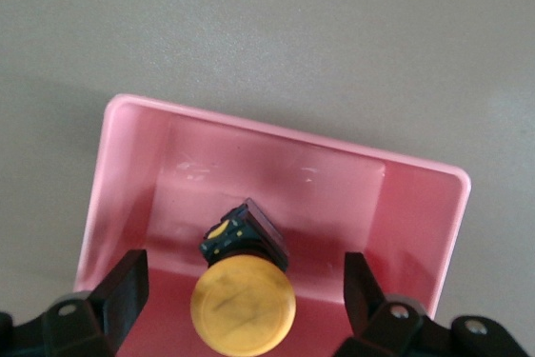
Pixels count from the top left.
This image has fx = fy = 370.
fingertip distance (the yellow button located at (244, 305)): 3.1 cm
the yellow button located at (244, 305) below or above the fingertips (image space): below
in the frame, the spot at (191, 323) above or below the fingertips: below
